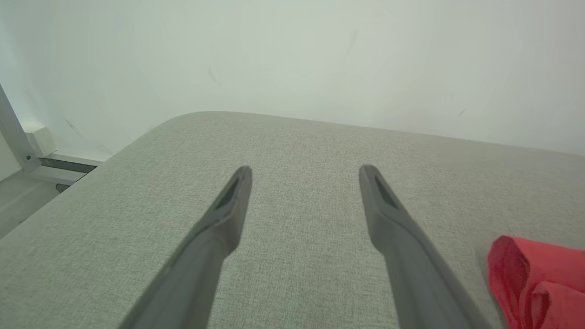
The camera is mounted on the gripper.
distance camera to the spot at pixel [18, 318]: 18.1 centimeters
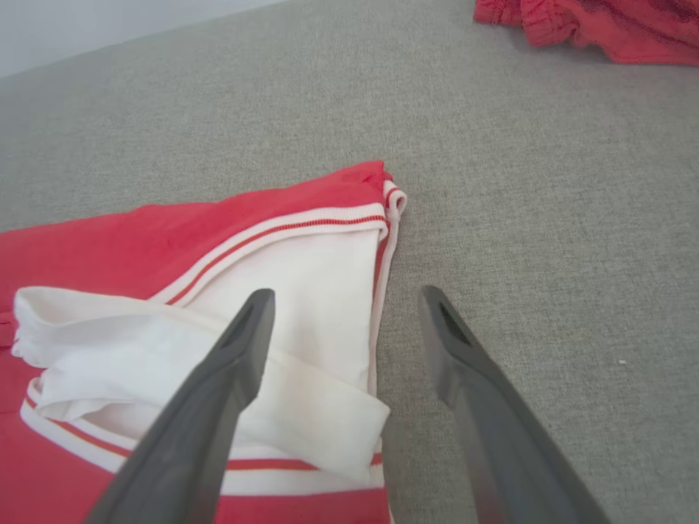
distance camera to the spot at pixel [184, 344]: 12.9 centimeters
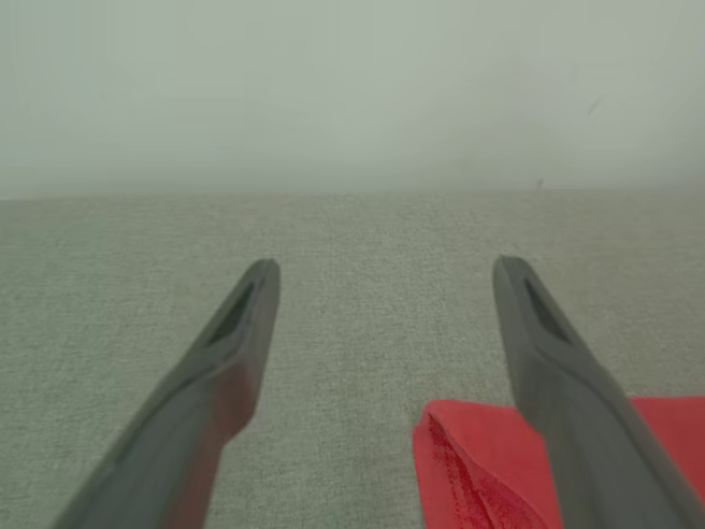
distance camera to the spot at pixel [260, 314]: 9.6 centimeters
